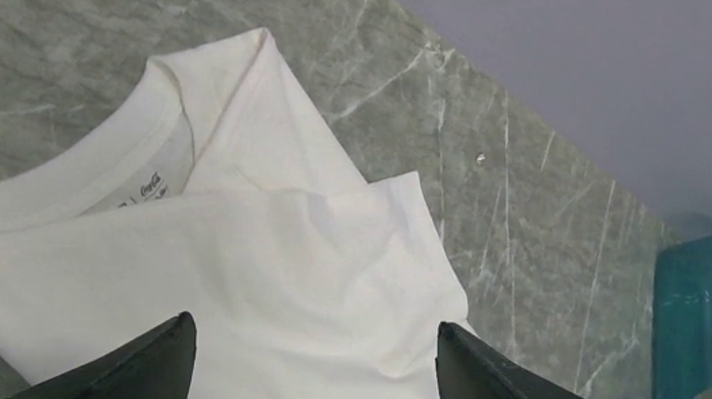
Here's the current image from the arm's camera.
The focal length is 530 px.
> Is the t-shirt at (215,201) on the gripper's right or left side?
Easy: left.
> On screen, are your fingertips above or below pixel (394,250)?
The fingertips appear below pixel (394,250) in the shot.
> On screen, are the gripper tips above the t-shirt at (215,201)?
No.
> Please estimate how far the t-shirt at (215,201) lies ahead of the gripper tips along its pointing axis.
Something like 15.7 centimeters.
